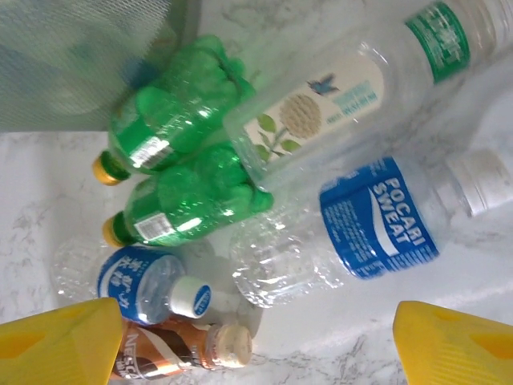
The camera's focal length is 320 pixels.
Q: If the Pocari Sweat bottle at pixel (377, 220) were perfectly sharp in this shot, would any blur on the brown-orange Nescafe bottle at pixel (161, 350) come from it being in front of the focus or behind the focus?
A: Behind the focus
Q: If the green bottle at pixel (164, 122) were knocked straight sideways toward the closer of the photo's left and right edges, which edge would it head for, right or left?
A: Left
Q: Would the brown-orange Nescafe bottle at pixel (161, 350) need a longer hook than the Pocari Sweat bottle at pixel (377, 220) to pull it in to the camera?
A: Yes
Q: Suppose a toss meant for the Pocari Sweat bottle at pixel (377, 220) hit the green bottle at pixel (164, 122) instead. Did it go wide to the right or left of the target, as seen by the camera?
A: Left
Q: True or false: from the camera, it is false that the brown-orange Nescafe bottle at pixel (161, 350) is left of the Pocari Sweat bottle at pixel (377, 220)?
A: False
